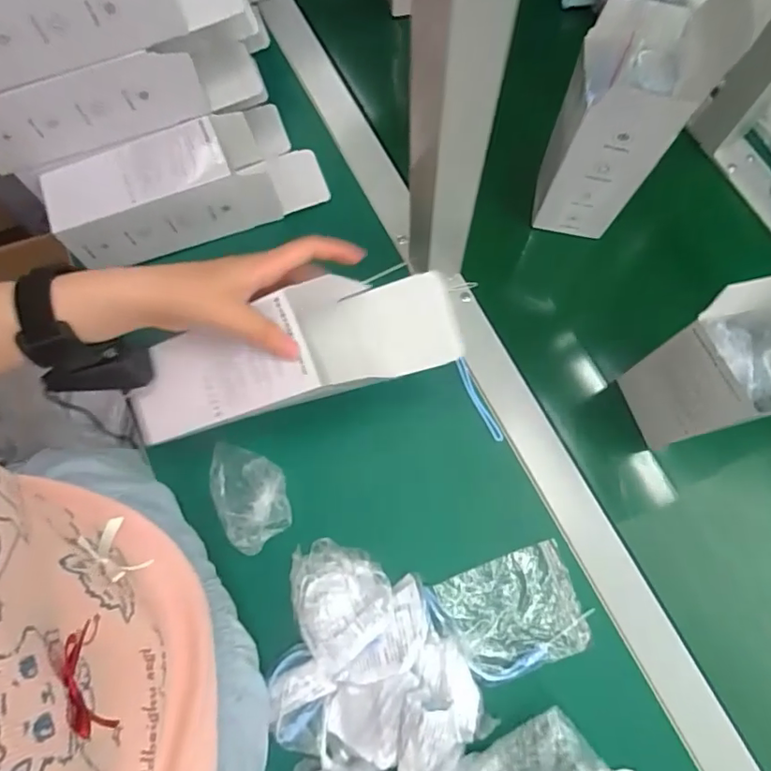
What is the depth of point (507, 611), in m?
0.437
